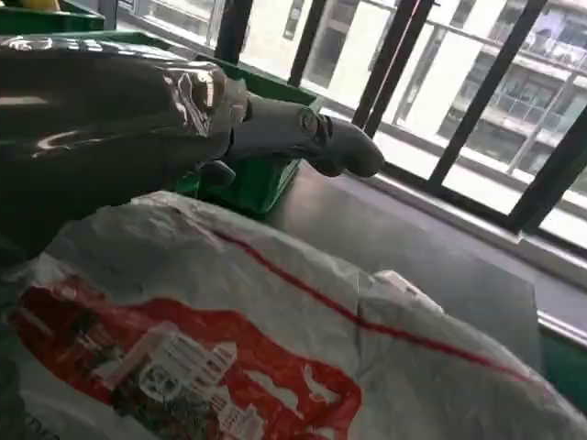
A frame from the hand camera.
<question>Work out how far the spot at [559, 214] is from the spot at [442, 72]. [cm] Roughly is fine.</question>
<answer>121</answer>
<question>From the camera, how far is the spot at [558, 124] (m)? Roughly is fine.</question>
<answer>2.43</answer>
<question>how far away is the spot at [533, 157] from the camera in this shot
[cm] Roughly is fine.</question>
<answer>255</answer>
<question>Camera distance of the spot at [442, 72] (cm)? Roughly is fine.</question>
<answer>256</answer>
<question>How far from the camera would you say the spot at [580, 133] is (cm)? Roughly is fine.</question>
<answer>238</answer>
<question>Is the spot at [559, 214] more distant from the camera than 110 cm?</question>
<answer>Yes.</answer>
